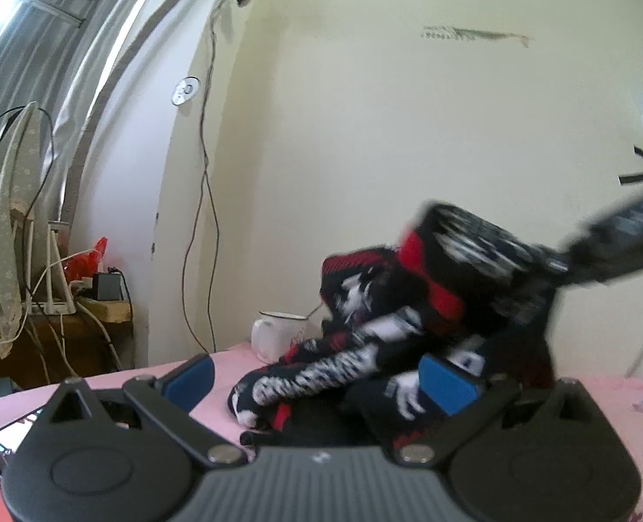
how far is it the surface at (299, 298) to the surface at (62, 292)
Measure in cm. about 47.8 centimetres
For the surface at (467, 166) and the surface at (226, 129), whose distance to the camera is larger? the surface at (226, 129)
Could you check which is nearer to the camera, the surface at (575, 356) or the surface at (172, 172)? the surface at (575, 356)
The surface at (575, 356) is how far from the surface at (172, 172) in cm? about 88.0 centimetres
